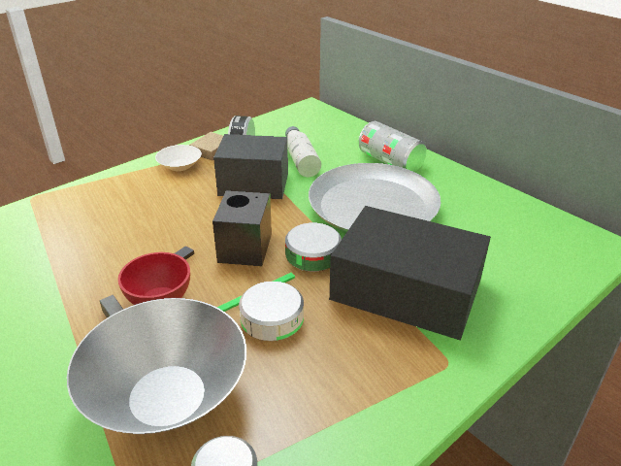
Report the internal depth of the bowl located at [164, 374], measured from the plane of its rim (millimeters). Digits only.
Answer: 63
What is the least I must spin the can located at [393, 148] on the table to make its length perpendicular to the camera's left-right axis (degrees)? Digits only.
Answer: 42
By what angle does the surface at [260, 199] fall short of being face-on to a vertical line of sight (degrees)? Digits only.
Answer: 0
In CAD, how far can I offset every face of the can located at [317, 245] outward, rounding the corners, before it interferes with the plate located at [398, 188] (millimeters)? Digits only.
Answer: 13
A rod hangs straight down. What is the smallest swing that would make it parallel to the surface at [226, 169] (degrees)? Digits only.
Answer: 0
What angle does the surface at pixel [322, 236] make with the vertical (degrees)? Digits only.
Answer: 90
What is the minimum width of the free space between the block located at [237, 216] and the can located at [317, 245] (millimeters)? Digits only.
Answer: 30
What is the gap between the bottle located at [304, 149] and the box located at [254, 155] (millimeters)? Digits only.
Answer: 14
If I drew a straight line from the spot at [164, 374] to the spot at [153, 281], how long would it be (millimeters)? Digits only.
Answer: 165
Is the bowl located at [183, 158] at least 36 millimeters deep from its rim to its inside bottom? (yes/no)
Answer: no
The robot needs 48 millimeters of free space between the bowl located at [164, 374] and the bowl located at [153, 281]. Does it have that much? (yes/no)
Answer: no
